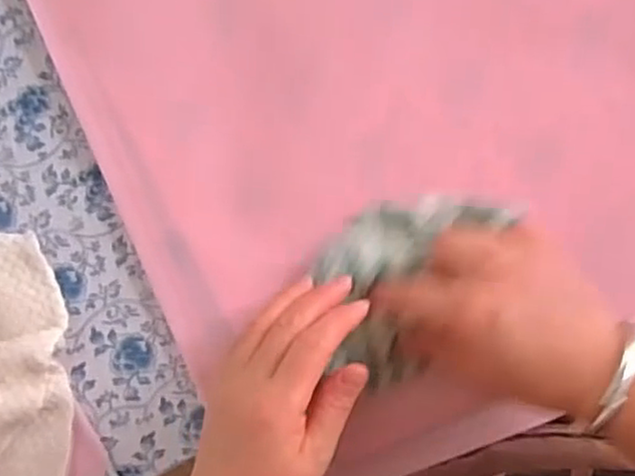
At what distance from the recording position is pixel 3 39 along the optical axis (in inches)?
17.79

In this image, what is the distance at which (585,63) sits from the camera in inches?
15.41

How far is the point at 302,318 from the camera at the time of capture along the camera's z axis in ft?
1.167

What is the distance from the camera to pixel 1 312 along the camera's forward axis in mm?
432

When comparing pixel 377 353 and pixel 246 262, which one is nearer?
pixel 377 353

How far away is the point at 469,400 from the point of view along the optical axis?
0.390 meters

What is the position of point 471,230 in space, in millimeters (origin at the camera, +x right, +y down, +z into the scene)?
(86, -2, 378)

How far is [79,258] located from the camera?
436 mm

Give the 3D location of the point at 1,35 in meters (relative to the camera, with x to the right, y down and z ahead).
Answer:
(-0.189, -0.118, 0.452)

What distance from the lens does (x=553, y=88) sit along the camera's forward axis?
394 millimetres

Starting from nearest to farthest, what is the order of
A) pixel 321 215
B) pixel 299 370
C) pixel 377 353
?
pixel 299 370 → pixel 377 353 → pixel 321 215

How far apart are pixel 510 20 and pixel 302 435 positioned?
25.8 centimetres

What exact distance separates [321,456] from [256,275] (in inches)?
4.74

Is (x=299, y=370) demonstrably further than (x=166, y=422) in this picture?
No

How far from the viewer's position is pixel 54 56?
0.439 meters

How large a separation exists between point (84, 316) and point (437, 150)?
23.6cm

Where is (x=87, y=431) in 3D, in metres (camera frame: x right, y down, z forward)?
(-0.142, 0.122, 0.426)

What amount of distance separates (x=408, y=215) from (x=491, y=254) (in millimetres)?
60

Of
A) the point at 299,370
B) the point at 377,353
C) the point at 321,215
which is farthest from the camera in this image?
the point at 321,215

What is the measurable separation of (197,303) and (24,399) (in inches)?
4.59

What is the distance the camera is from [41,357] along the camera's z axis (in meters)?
0.410

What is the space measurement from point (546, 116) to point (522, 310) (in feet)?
0.435
